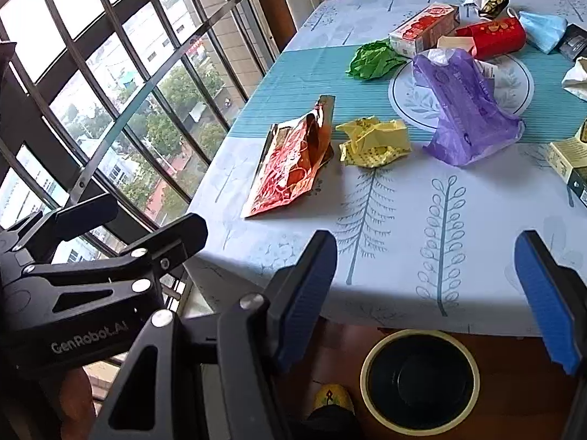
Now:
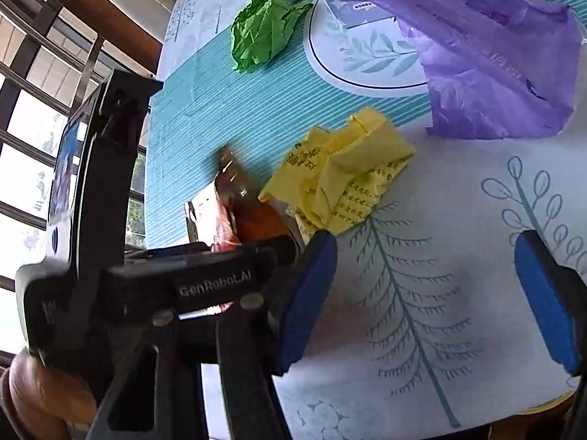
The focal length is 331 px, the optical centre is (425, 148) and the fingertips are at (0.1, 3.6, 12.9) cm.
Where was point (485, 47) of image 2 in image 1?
[458, 117]
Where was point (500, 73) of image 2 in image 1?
[458, 132]
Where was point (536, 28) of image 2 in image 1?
[498, 123]
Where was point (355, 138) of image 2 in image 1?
[389, 128]
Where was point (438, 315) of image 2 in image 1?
[377, 224]
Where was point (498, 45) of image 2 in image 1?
[465, 119]
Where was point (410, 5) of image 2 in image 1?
[437, 85]
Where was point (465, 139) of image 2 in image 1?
[438, 159]
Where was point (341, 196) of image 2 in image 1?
[367, 150]
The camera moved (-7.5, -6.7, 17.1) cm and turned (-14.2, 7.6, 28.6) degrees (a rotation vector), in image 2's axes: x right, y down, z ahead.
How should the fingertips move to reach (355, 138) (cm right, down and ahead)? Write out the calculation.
Match in image 1: (389, 128)
Lens distortion: small
Corrected for the turn = (389, 128) rotated by (14.2, -7.6, -28.6) degrees = (316, 77)
Disparity in y = 77 - 138 = -61 px
Pixels from centre = 77 - 148 = -71 px
Depth = (focal length * move down - pixels from centre * move ahead) / disparity = (331 * (-6.7) - (-71) * 17.1) / (-61) = (-2217.7 - (-1214.1)) / (-61) = -1003.6 / (-61) = 16.5 cm
Right of the camera = (x - centre x) * depth / focal length = (355 - 425) * 16.5 / 331 = -3.5 cm
Down from the camera = (y - centre y) * depth / focal length = (138 - 148) * 16.5 / 331 = -0.5 cm
From the fingertips = (right, down, depth) - fingertips = (-3.5, -0.5, 16.5) - (0.1, 3.6, 12.9) = (-3.6, -4.1, 3.6) cm
Would closing now pinch that exact spot? no
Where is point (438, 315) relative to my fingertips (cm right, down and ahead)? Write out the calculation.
Match in image 1: (377, 224)
Lens distortion: too large to triangulate
Depth by eye ~ 16.2 cm
Right of the camera ~ 0.7 cm
Down from the camera ~ 9.0 cm
From the fingertips = (right, down, depth) - fingertips = (0.7, 9.0, 16.2) - (0.1, 3.6, 12.9) = (0.6, 5.4, 3.3) cm
Would closing now pinch that exact spot? no
